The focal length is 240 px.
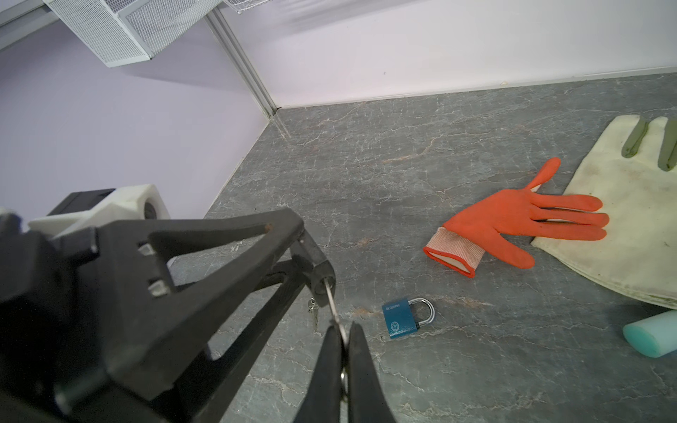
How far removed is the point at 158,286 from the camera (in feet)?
0.256

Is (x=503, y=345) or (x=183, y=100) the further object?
(x=183, y=100)

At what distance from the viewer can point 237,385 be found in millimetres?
109

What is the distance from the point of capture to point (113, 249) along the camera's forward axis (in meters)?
0.085

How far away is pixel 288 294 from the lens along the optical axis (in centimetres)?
13.1

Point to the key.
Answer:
(312, 305)

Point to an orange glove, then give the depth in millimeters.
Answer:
(513, 226), 297 millimeters

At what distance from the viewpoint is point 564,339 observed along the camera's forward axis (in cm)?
24.6

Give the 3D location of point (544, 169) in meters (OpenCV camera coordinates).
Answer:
(0.274, -0.043, 0.323)

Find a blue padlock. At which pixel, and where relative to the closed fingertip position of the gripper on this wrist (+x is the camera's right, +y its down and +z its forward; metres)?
(399, 318), offset (0.072, 0.083, 0.201)

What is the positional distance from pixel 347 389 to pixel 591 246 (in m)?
0.353

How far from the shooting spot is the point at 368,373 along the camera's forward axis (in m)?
0.064

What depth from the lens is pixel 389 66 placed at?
1.823 feet

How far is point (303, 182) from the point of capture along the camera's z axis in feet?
1.711

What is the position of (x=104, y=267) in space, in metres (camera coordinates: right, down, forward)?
(-0.080, 0.020, 0.079)

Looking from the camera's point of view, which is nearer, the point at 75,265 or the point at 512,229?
the point at 75,265

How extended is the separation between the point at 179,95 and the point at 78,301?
2.071ft

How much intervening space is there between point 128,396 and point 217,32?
770mm

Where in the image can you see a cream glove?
[630,219]

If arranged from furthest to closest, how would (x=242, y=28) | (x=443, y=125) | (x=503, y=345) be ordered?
(x=242, y=28)
(x=443, y=125)
(x=503, y=345)

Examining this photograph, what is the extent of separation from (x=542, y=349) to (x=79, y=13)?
2.428 feet
